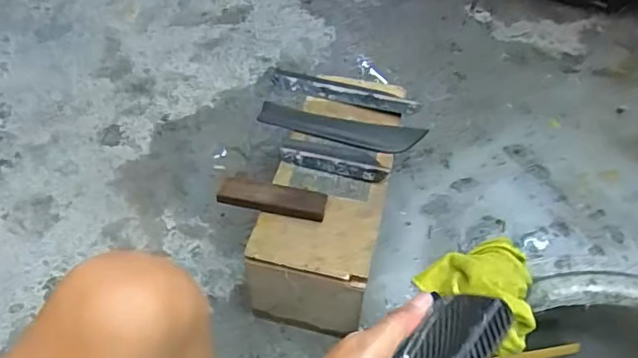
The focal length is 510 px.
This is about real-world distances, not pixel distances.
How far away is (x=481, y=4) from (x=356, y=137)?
79.1 cm

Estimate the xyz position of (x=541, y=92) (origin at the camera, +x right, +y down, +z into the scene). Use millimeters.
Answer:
(515, -200, 1189)

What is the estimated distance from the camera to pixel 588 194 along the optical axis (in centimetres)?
100.5

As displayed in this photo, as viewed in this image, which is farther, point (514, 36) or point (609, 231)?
point (514, 36)

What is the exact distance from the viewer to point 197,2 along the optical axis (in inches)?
58.29

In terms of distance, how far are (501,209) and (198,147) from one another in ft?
2.080

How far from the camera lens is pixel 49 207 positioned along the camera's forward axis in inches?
39.44

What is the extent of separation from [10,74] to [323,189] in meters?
0.945

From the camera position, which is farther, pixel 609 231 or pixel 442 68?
pixel 442 68

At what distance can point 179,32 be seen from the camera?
4.563 ft

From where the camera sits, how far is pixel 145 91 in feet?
4.063

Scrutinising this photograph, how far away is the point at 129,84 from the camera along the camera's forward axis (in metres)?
1.254

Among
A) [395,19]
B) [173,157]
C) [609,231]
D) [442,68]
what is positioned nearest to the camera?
[609,231]

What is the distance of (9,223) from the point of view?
977 mm

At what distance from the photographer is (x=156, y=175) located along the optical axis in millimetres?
1055

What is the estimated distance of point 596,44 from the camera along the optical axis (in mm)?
1305

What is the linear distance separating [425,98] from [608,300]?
654 millimetres

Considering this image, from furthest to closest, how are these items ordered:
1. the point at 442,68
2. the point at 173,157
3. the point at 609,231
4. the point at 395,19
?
the point at 395,19 → the point at 442,68 → the point at 173,157 → the point at 609,231

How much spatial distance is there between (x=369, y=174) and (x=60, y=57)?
37.12 inches

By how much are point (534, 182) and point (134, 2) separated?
3.878 feet

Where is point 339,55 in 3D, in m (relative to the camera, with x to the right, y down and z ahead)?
(0.051, -0.312, 1.299)

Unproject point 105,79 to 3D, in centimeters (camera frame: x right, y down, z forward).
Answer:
(-52.2, -24.4, 125.5)

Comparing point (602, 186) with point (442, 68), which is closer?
point (602, 186)
